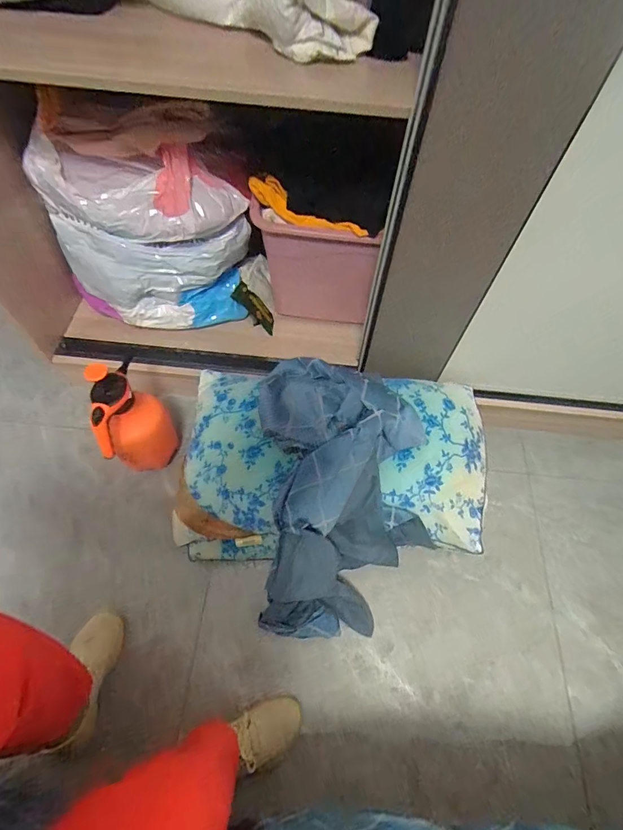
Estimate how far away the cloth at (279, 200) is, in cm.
89.0
